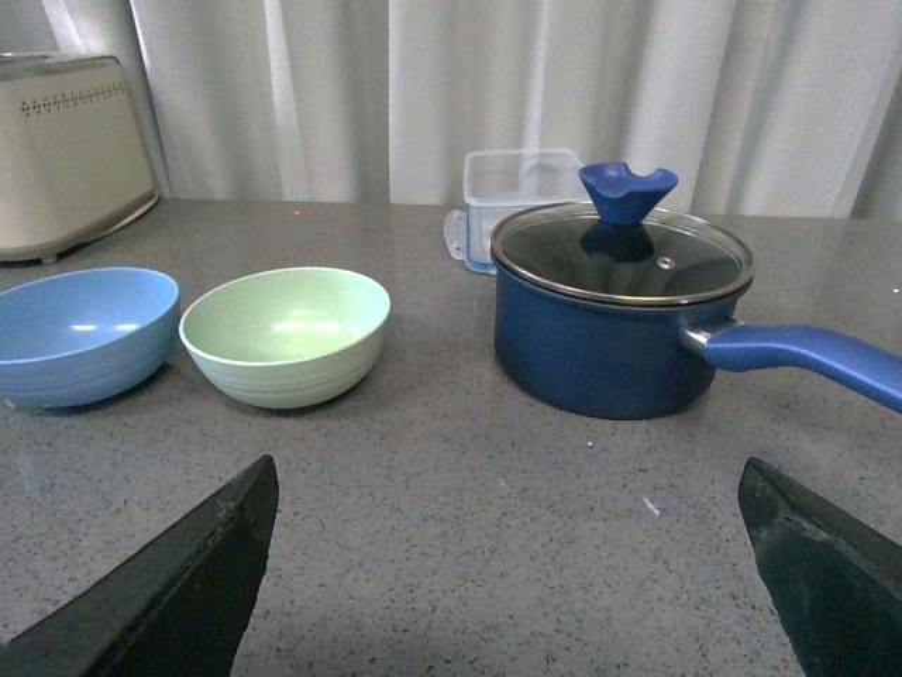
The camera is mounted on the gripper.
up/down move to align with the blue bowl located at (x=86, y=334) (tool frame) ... 132 millimetres down
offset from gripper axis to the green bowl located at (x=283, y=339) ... 133 millimetres left; 135 millimetres down
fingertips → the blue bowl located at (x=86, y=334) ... 423 millimetres
